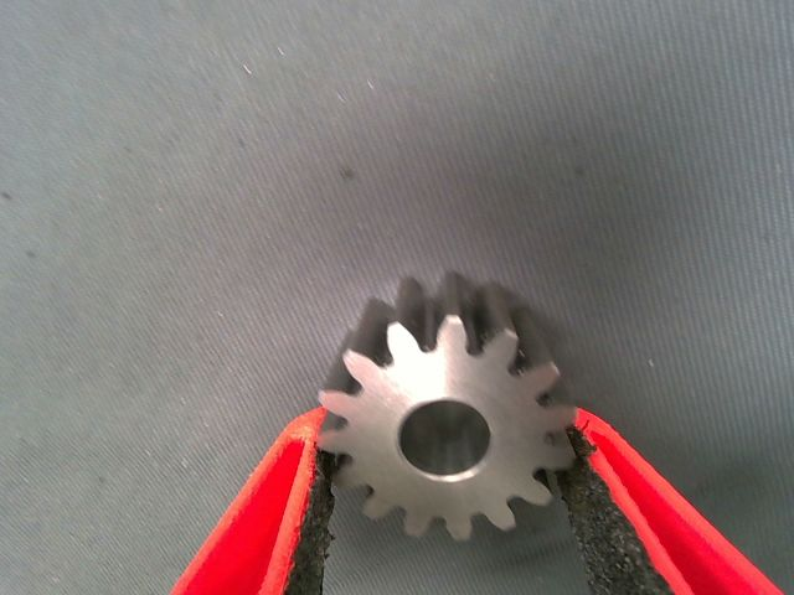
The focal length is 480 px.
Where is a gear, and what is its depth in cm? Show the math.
Location: (450, 430)
Opposite edges: (345, 352), (551, 469)
Span in pixels = √((551 − 345)² + (469 − 352)²) = 237 px
Actual span ≈ 4.0 cm
Distance from the camera = focal length × actual span ÷ span in pixels = 480 × 4.0 ÷ 237 = 8.1 cm
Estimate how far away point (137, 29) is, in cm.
8.1
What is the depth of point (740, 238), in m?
0.086
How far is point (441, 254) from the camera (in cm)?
9.0
